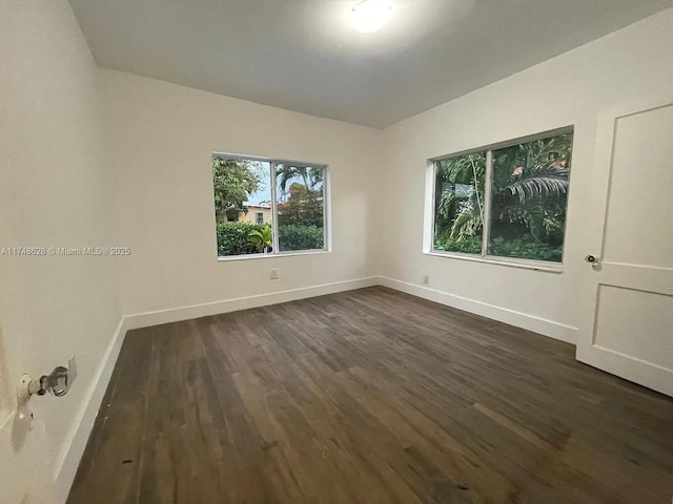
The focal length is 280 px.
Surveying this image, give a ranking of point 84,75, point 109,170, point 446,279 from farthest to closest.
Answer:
point 446,279, point 109,170, point 84,75

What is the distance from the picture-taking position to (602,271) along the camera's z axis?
2326 millimetres

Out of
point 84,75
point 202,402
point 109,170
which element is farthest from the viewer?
point 109,170

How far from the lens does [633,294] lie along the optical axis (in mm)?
2174

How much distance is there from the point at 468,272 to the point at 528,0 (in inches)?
106

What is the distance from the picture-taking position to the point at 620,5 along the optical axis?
2.08 metres

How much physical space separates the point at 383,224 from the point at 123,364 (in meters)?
4.02

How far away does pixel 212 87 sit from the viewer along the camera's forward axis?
10.9 feet

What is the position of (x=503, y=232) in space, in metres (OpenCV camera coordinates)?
(2.02, -0.24, 3.46)

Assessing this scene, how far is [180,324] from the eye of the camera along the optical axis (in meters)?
3.37

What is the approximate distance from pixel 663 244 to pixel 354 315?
2.80 meters

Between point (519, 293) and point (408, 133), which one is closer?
point (519, 293)

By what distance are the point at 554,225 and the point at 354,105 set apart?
280cm

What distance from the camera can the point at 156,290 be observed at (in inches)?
132

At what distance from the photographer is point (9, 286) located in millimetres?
596

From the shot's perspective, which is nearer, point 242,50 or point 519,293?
point 242,50

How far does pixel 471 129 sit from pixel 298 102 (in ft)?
7.32

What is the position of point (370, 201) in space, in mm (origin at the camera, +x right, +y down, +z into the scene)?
(603, -900, 5027)

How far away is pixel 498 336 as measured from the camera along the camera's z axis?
2.99 meters

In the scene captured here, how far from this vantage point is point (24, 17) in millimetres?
1301

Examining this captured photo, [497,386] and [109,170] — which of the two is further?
[109,170]

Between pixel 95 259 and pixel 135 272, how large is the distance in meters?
1.07

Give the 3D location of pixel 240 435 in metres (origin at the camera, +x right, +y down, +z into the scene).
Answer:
(-0.57, 1.08, 1.68)
